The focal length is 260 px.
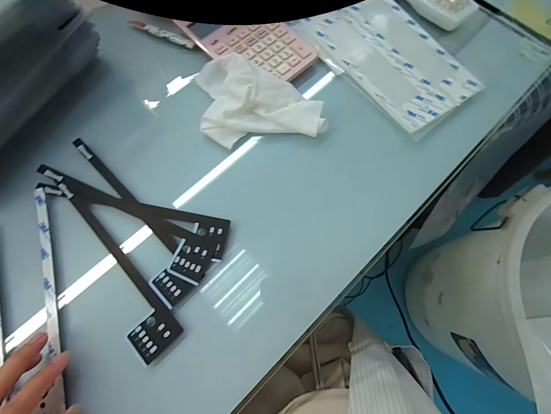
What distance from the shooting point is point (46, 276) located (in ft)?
0.863

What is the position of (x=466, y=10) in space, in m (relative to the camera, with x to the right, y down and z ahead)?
(0.247, -0.253, 0.342)

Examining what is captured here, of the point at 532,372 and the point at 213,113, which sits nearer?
the point at 213,113

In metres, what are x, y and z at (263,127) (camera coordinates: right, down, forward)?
(-0.014, -0.095, 0.314)

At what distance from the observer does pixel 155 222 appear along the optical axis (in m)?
0.283

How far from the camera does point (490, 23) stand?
372 millimetres

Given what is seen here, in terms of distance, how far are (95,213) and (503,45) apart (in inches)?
22.05

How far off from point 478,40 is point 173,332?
0.521 meters

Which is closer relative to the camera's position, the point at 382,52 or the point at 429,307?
the point at 382,52

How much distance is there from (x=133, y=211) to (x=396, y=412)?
0.333 meters

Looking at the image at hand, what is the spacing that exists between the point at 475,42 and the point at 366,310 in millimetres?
652

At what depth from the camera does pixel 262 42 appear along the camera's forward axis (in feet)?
1.124

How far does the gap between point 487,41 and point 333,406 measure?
1.661ft

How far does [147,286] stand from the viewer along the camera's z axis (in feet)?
0.865

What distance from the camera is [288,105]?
0.314 metres

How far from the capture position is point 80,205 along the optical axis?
0.950 ft

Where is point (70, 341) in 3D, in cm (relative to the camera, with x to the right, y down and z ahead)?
(-19.3, 12.7, 24.8)

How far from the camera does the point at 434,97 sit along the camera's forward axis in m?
0.329

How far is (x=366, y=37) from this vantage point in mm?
362

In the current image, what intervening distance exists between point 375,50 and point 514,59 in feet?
0.607

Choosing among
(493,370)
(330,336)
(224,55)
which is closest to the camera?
(224,55)

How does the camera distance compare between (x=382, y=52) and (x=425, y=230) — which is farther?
(x=425, y=230)

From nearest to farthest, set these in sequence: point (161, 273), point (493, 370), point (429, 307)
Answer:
point (161, 273), point (493, 370), point (429, 307)
